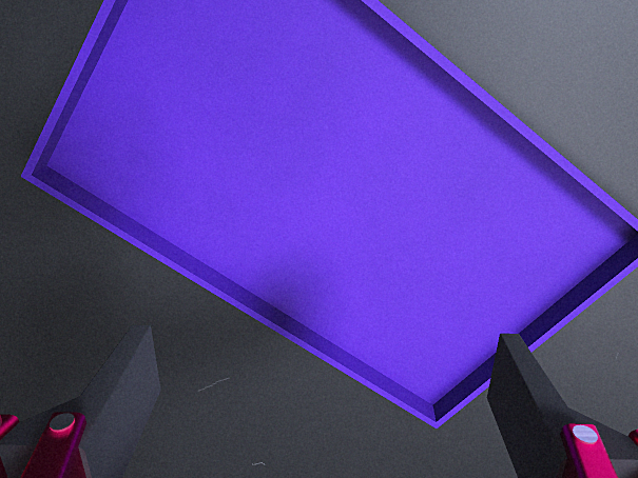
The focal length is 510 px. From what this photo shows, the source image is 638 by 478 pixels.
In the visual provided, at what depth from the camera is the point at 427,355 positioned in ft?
0.941

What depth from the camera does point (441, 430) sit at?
0.317 m

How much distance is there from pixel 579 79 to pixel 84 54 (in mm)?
208

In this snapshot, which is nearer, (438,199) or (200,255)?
(438,199)

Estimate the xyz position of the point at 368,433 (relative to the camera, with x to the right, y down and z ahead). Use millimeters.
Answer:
(32, 124, 322)

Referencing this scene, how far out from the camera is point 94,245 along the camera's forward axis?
27.0 cm

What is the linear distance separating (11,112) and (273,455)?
0.253 metres

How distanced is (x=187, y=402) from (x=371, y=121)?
21.0 centimetres

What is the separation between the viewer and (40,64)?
228 millimetres

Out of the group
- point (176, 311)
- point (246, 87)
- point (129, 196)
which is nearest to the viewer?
point (246, 87)

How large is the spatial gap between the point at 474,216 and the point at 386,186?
0.046m

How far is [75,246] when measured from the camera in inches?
10.67

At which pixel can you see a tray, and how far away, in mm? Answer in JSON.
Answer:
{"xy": [331, 182], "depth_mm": 242}

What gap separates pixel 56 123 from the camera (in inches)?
8.81

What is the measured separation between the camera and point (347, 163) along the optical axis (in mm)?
237

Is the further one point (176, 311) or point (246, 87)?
point (176, 311)

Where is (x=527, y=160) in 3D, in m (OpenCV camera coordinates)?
(0.096, -0.036, 0.231)

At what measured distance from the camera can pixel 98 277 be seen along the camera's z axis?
0.916 ft
